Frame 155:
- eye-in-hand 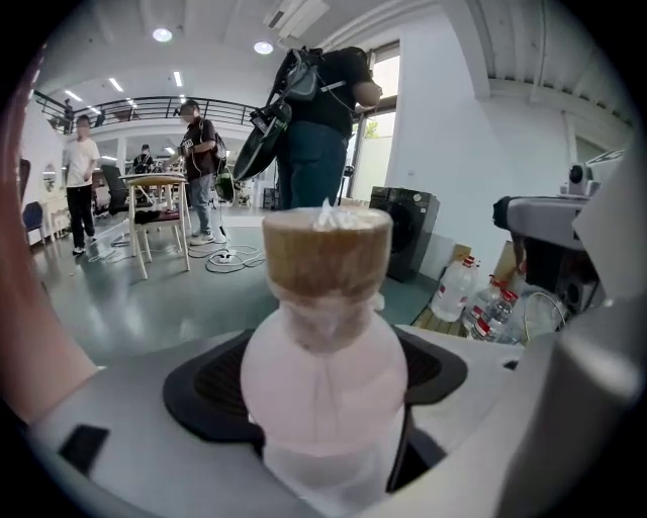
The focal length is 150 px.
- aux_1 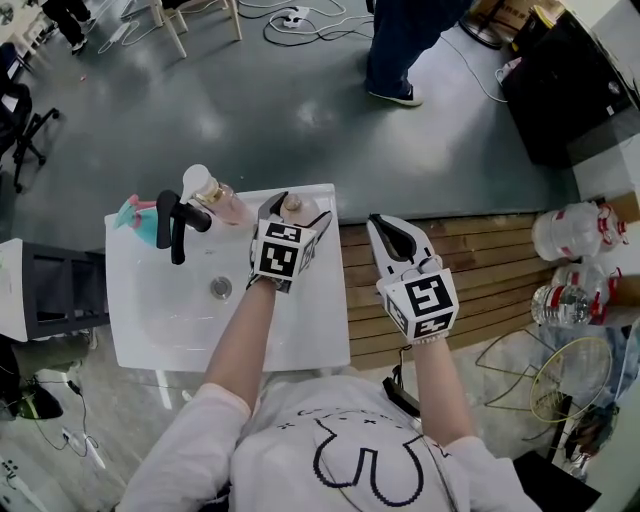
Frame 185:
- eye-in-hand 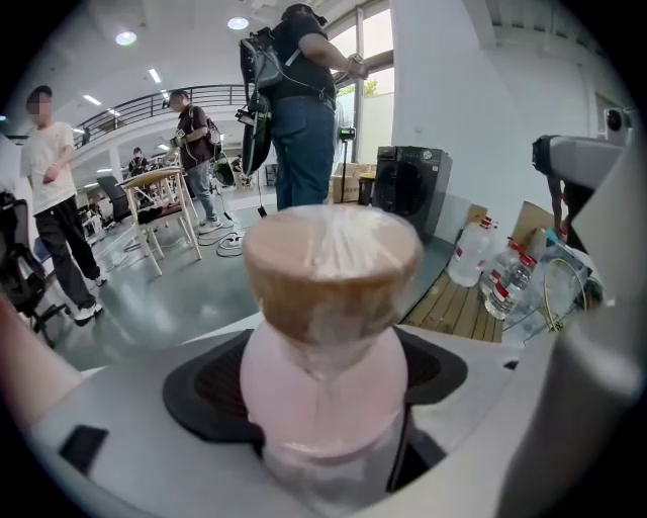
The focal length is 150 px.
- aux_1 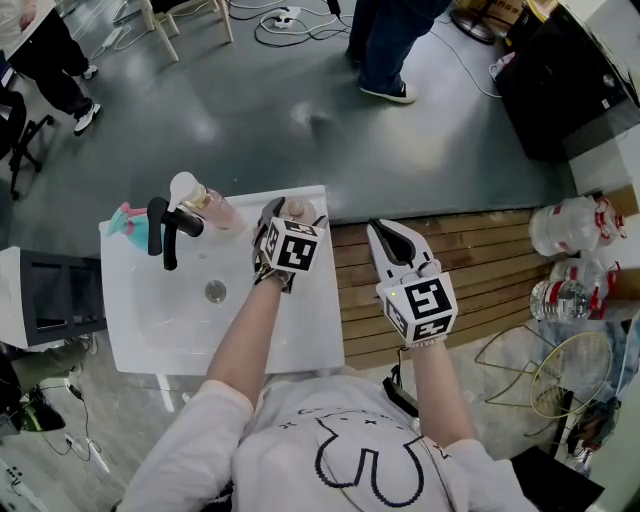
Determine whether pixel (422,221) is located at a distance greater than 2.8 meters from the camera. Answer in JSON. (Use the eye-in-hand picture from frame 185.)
{"answer": false}
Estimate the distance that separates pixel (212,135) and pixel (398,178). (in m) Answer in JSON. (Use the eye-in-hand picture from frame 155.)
{"answer_m": 2.35}
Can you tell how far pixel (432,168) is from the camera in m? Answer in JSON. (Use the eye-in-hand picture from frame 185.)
{"answer_m": 0.92}
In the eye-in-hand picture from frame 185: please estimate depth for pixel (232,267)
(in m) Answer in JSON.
{"answer_m": 0.99}
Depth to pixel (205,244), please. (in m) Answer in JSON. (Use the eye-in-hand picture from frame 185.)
{"answer_m": 1.25}
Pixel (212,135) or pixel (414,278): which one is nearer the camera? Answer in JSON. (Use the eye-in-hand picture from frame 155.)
{"answer": "pixel (212,135)"}
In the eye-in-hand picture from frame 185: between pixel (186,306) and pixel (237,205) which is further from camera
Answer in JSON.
{"answer": "pixel (237,205)"}
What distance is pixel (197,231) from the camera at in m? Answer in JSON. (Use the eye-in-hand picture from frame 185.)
{"answer_m": 1.48}
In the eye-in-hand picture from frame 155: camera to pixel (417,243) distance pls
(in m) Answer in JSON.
{"answer_m": 1.22}
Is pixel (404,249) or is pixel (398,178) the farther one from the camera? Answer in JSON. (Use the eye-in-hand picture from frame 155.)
{"answer": "pixel (398,178)"}
